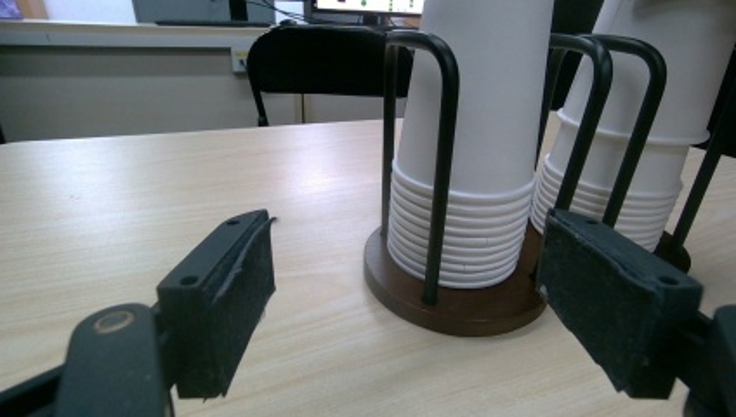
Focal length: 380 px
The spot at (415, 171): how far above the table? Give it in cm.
7.1
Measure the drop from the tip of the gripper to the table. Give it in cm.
8.1
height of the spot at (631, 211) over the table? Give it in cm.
4.8
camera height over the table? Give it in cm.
14.0
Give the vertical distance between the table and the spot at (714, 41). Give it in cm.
13.3
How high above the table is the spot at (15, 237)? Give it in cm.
0.0
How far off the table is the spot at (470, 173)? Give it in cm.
7.6
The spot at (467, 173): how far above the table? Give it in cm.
7.6
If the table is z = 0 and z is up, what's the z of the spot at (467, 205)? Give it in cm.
6.2
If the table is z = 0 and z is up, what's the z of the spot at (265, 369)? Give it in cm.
0.0
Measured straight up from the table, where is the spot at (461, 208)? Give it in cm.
6.0
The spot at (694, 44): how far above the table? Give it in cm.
13.1
